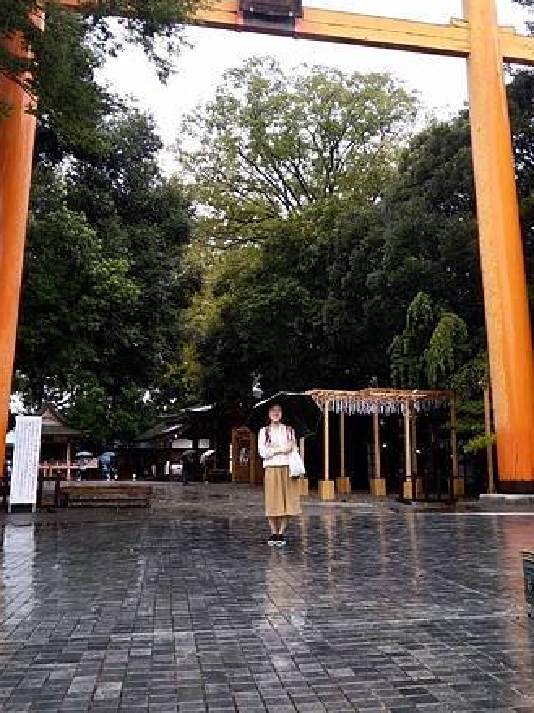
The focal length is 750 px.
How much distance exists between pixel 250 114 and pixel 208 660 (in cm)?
2947

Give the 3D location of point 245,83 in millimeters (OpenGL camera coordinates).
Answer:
(-913, 11796, -31795)

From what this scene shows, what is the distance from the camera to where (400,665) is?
413 cm

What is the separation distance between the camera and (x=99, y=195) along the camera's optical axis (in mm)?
19482

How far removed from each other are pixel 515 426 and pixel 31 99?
1231 centimetres

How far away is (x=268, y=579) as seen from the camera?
6847mm

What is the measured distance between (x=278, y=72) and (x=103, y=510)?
22.9m

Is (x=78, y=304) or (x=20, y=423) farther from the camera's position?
(x=78, y=304)

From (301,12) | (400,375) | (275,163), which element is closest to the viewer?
(301,12)

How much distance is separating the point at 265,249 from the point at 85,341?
10.5 meters

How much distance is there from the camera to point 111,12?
11316 mm

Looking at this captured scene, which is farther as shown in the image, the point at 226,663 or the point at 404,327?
the point at 404,327

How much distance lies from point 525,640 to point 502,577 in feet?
7.87

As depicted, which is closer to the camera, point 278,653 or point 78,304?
point 278,653

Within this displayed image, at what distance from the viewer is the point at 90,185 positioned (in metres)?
19.8

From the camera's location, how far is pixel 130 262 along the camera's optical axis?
19.2 m

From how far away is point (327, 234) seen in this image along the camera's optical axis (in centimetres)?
2511

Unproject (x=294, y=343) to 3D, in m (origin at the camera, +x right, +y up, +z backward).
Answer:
(0.95, 0.46, -25.62)

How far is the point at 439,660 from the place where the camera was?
166 inches

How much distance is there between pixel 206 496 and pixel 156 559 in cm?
1351

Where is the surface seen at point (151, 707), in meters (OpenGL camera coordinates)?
(-0.52, -1.58, -3.47)

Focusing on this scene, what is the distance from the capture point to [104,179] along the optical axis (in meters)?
19.9

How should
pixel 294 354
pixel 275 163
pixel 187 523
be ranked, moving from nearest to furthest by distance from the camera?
pixel 187 523 → pixel 294 354 → pixel 275 163
